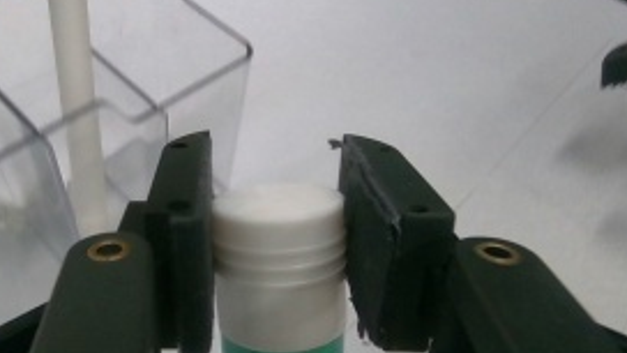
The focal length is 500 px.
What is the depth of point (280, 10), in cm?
34.2
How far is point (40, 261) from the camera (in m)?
0.170
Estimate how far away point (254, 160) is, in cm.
26.5
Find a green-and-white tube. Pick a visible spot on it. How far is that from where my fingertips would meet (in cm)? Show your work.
Where the fingertips would meet: pixel (263, 202), depth ≈ 10.8 cm
Green-and-white tube: pixel (282, 328), depth ≈ 9.7 cm
Forward = object depth - fingertip depth = 9.7 - 10.8 = -1.1 cm
Right of the fingertips ≈ 0.3 cm
Down from the fingertips ≈ 2.5 cm
Distance = sqrt(forward^2 + right^2 + down^2) = sqrt((-1.1)^2 + 0.3^2 + 2.5^2) = 2.7 cm
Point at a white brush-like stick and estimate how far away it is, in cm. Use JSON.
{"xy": [70, 74], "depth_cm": 17.8}
